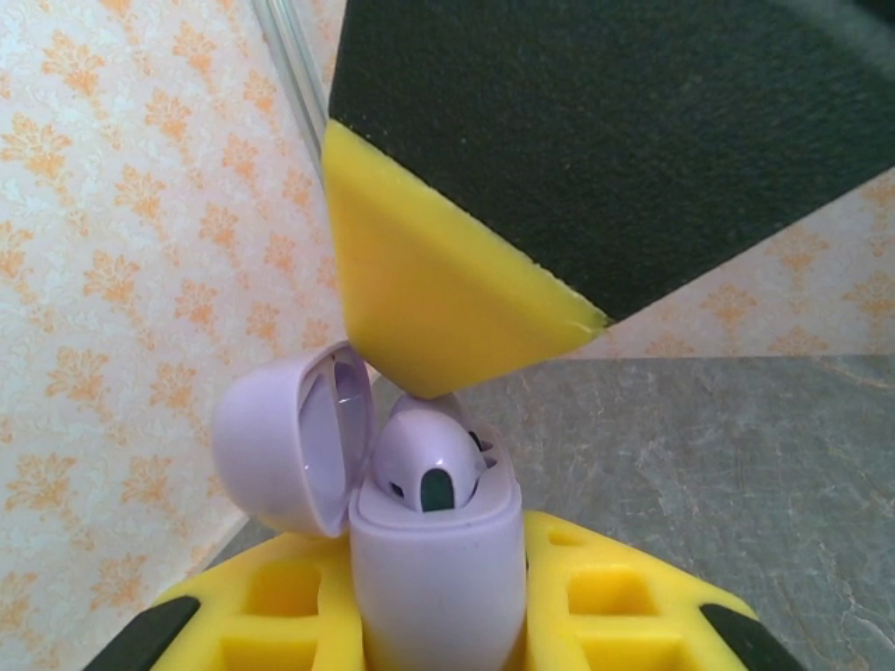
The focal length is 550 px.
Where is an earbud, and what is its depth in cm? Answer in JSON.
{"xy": [427, 457], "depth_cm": 5.8}
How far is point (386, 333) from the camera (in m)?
0.074
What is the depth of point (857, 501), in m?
0.409
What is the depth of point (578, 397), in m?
0.626
